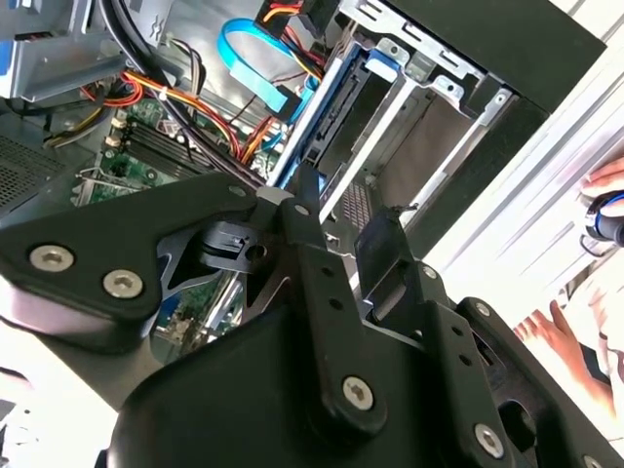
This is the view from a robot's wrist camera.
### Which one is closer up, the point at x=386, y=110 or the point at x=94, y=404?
point at x=94, y=404

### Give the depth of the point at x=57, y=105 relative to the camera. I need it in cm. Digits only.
36.2

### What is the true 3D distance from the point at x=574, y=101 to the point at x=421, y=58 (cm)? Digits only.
24.6

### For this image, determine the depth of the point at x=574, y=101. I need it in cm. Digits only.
35.3

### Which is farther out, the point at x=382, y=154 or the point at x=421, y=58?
point at x=382, y=154

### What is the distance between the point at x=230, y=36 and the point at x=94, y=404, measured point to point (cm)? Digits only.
34.1

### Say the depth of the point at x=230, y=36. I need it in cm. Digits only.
33.6

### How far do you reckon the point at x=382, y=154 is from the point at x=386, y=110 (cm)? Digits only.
16.9

